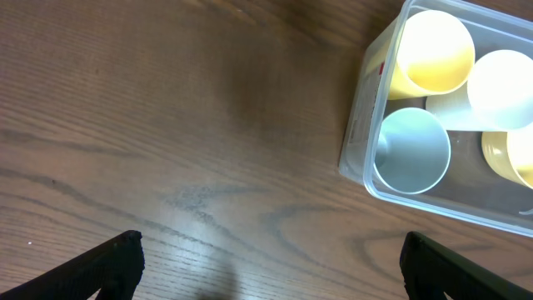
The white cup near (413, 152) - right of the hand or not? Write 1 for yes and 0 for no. 1
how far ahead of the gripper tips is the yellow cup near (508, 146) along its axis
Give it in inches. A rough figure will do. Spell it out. seven inches
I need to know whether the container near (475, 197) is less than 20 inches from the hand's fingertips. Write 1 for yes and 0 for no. 1
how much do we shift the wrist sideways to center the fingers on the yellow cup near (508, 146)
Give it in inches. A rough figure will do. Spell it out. right ten inches
